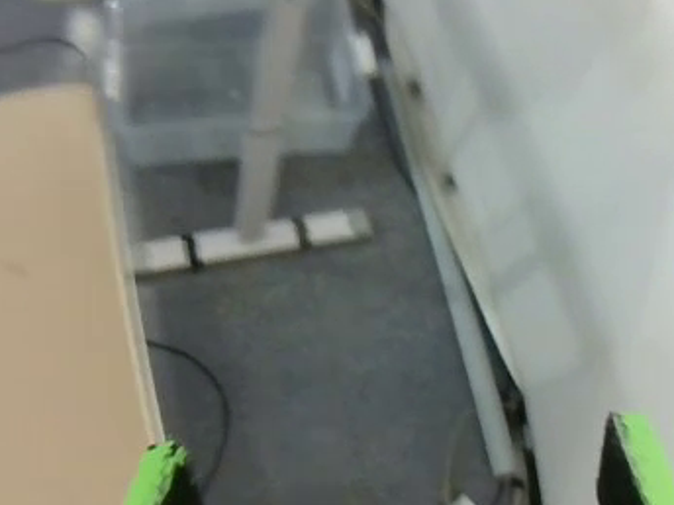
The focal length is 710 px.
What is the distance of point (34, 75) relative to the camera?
5.076 ft

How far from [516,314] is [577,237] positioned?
0.26 metres

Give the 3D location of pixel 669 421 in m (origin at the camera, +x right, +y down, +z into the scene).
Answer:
(0.461, 0.235, 0.900)

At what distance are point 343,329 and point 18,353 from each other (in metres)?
0.98

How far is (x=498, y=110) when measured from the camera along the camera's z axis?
4.211 ft

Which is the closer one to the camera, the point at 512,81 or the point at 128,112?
the point at 512,81

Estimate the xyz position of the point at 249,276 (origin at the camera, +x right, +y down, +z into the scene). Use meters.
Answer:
(-0.171, 0.048, 1.394)

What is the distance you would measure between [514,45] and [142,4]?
848 millimetres

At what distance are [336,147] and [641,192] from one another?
757mm

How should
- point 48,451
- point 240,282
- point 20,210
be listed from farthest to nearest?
1. point 240,282
2. point 20,210
3. point 48,451

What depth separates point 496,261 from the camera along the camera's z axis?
1.35 metres

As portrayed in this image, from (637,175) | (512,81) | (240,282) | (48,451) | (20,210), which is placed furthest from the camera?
(240,282)

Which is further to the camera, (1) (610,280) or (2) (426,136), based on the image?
(2) (426,136)

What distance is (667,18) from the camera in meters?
0.82

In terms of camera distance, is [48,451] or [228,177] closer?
[48,451]

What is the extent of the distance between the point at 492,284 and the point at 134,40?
0.94 metres

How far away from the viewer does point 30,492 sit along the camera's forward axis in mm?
391

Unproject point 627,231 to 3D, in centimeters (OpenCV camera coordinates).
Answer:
(41.7, -3.1, 96.7)

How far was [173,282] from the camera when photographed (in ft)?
4.48

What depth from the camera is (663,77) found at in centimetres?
85.3

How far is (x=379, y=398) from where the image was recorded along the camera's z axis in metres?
1.33

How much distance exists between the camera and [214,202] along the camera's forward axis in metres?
1.45

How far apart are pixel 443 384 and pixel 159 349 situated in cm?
54.8
